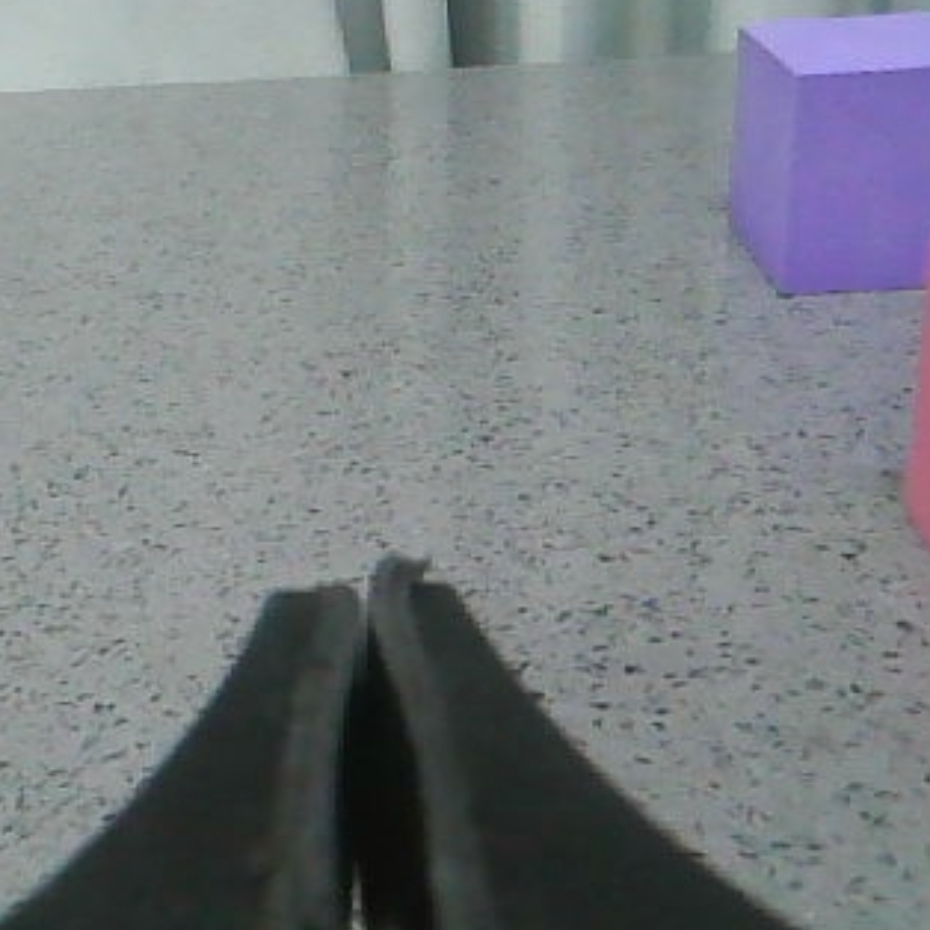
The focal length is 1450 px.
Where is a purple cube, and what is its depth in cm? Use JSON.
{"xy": [881, 125], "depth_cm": 36.3}
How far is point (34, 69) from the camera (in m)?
0.64
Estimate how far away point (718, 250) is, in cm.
41.5
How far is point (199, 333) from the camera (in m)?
0.39
